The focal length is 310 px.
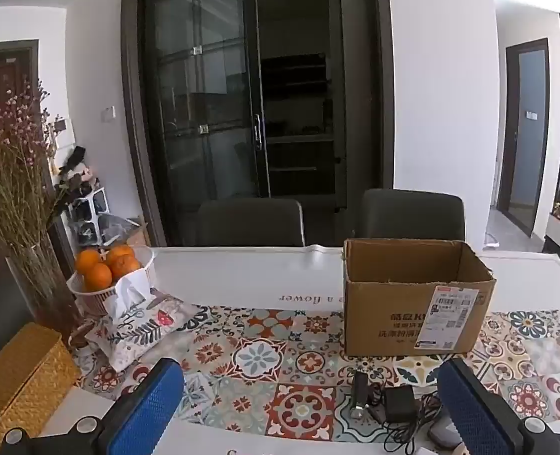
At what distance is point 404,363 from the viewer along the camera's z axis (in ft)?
1.448

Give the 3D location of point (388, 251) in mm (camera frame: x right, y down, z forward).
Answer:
(201, 42, 543)

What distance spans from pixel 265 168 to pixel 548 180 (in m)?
2.582

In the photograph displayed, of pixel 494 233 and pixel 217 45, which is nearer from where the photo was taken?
pixel 217 45

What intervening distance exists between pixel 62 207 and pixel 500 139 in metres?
4.506

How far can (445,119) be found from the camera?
137.6 cm

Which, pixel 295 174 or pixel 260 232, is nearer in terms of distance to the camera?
pixel 260 232

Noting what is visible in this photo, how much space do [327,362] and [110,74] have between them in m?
2.100

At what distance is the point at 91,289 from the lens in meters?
0.620

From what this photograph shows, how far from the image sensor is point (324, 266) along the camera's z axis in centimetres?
77.6

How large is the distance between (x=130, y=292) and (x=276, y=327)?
29.6 cm

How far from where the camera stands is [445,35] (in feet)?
3.943

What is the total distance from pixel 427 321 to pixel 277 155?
2.656 m

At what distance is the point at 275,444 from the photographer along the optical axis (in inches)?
13.19

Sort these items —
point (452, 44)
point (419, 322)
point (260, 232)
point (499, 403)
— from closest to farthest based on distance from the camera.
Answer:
point (499, 403) → point (419, 322) → point (260, 232) → point (452, 44)

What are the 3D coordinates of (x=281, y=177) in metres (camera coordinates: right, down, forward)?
(0.010, -0.503, 3.070)

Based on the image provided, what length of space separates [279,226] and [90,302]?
1.929 ft

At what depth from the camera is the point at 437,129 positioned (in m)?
1.407

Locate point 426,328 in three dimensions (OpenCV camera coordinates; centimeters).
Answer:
(22.9, 15.4, 42.3)

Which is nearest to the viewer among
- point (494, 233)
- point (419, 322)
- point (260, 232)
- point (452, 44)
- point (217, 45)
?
point (419, 322)

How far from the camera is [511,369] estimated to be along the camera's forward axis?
1.222 feet

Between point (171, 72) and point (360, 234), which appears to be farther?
point (171, 72)

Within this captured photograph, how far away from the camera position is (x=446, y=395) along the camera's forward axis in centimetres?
8.6
